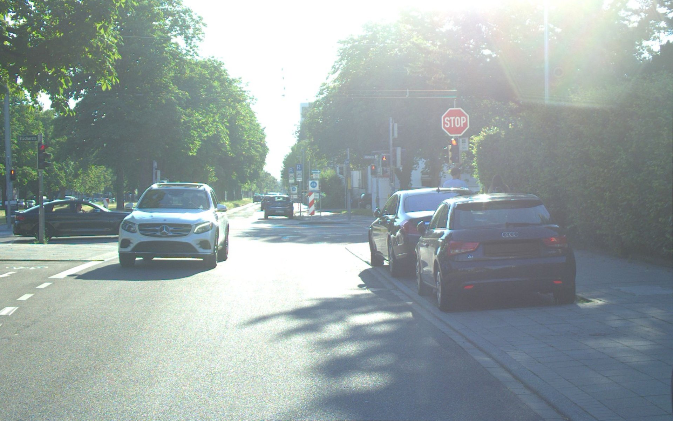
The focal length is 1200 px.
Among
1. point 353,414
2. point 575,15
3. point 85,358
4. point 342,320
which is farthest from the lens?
point 575,15

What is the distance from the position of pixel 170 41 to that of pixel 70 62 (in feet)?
118

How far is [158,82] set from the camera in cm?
6853

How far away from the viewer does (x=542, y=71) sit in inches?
1274

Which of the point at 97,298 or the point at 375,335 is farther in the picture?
the point at 97,298

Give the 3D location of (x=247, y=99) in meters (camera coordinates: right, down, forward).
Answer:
(-5.63, -6.85, 77.85)

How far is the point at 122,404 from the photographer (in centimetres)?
874

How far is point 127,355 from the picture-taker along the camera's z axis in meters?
11.2

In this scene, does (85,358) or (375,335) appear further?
(375,335)

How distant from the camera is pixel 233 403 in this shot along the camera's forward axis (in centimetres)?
861

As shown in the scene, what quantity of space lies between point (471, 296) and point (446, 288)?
0.79 meters

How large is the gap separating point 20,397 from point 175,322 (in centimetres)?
516

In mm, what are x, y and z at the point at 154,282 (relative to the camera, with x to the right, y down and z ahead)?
(-2995, 1256, 19973)

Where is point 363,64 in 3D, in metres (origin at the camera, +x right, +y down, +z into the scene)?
(1.79, -8.69, 73.94)

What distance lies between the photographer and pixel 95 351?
452 inches

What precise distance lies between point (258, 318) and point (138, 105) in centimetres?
5700

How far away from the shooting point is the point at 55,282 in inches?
773

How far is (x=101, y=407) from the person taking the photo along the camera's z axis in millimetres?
8490

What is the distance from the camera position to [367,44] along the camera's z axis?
73730 millimetres

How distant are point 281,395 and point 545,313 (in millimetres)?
5826

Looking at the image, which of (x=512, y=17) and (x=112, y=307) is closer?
(x=112, y=307)

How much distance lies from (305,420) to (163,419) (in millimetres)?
967

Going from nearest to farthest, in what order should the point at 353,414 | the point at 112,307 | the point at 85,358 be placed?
the point at 353,414, the point at 85,358, the point at 112,307
